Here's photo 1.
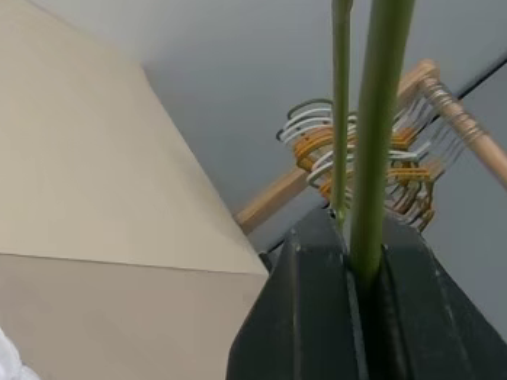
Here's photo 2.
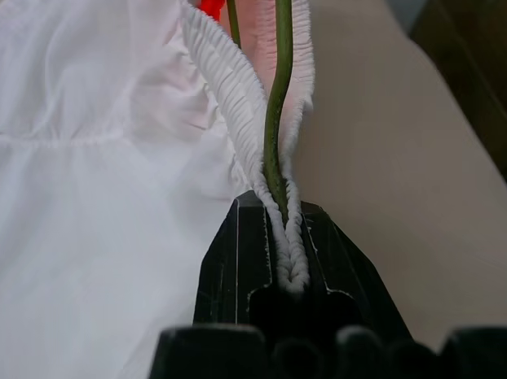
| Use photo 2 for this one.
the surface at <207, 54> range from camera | 11.9 centimetres |
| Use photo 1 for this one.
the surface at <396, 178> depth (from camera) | 70.6 centimetres |
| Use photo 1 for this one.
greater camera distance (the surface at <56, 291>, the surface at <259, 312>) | the surface at <56, 291> |
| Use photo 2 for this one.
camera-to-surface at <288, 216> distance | 7.5 centimetres |
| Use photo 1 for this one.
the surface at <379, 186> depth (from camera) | 7.2 centimetres |
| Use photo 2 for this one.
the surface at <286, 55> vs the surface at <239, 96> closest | the surface at <286, 55> |
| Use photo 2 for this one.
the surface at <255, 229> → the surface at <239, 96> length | 5.2 centimetres |
